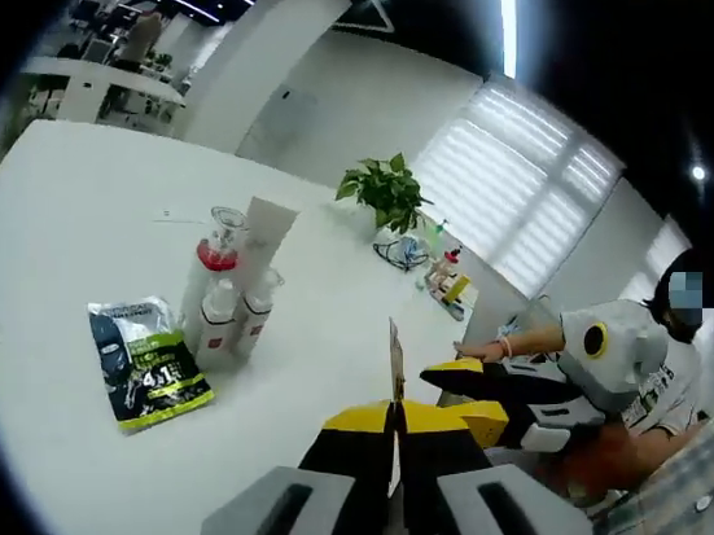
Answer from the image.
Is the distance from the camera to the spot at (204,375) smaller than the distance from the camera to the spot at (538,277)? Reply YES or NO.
YES
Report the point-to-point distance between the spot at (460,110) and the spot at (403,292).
233.7 cm
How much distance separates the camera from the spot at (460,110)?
227.7 cm
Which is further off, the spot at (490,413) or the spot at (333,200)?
The spot at (333,200)
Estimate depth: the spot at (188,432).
18.8 cm
